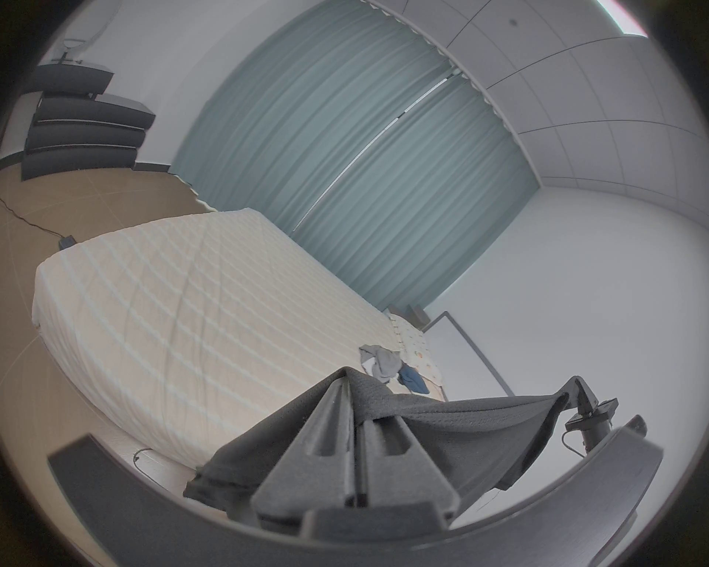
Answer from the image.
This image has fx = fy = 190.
What's the distance from my viewpoint to pixel <272, 232>?
~1.31 m
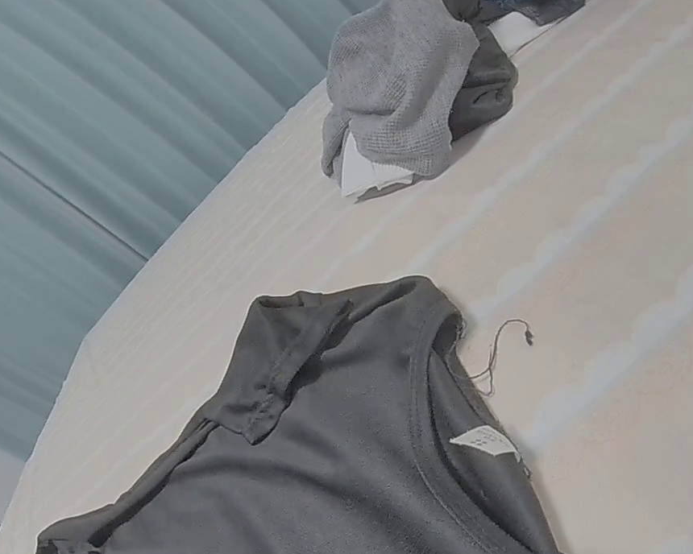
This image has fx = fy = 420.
What's the distance from my viewpoint to pixel <58, 56>?
~1.19 m
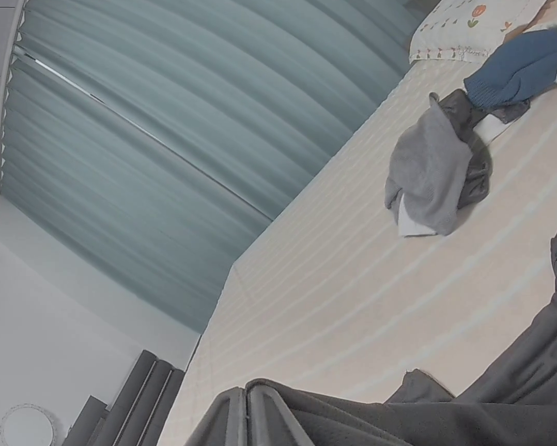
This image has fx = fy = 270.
What's the distance from my viewpoint to pixel <459, 345>?
~0.28 m
